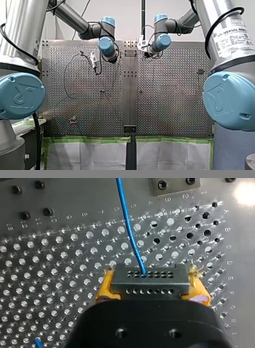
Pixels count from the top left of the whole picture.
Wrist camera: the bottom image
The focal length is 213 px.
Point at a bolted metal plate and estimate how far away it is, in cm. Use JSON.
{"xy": [176, 185], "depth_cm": 25.4}
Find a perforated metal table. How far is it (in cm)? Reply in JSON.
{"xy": [53, 266], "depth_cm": 28.6}
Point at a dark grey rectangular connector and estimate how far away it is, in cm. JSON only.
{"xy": [149, 279], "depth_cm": 11.8}
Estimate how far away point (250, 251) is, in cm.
27.2
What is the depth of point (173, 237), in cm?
27.3
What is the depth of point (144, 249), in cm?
27.7
